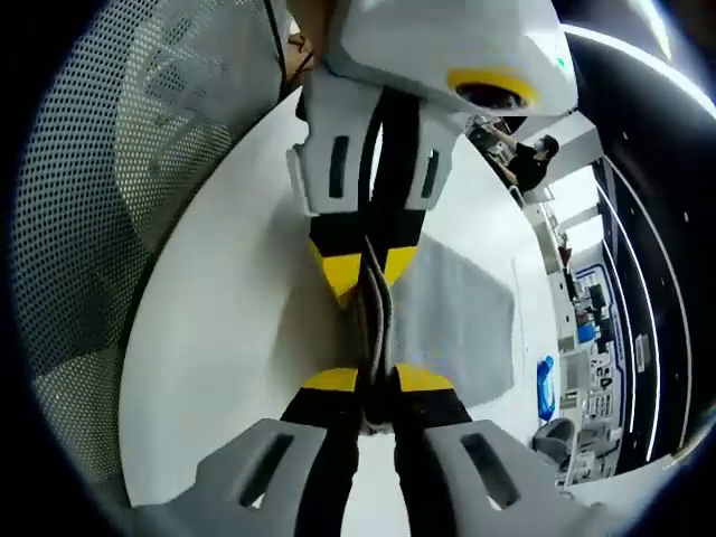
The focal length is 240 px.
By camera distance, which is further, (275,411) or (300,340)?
(300,340)

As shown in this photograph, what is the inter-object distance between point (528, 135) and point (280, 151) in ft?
16.436

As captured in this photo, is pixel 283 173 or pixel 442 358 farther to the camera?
pixel 442 358

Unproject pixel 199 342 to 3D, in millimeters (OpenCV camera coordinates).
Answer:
(-95, 46, 100)

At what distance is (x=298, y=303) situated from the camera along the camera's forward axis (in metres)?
0.148

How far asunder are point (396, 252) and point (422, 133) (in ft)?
0.221

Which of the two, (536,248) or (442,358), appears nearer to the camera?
(442,358)

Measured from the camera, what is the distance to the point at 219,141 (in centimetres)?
14.5

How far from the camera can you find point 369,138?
98 millimetres

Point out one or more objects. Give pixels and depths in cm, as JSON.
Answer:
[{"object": "towel", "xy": [453, 308], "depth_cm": 26.0}]

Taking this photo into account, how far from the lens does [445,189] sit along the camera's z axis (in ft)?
1.219

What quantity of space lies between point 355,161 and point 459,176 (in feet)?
1.404

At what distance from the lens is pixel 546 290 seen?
769mm

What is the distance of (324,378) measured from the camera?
92 millimetres

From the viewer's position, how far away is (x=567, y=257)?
2755 mm

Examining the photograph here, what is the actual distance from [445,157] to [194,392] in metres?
0.189

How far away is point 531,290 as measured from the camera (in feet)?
1.884

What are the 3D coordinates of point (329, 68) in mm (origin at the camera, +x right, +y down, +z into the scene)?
(-15, -70, 64)
